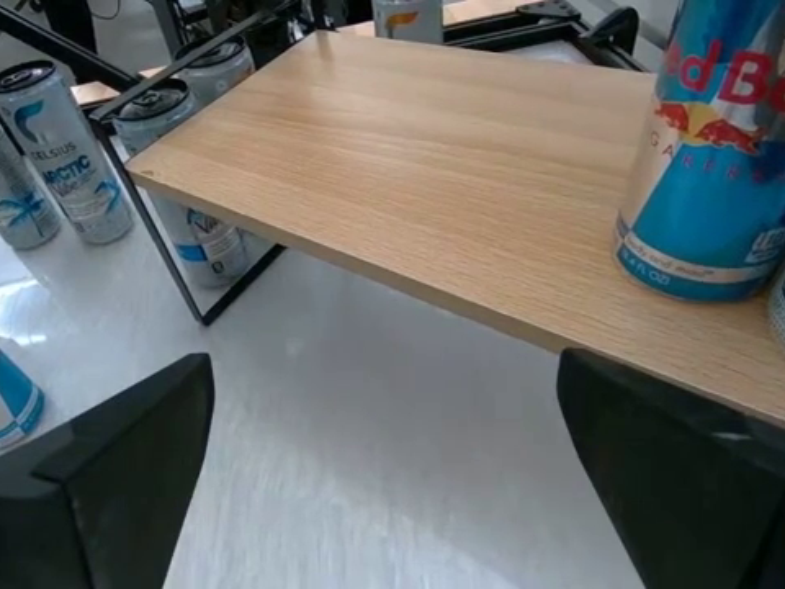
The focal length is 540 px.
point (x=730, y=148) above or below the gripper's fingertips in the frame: above
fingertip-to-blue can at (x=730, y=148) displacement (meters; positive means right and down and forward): [0.100, -0.041, 0.059]
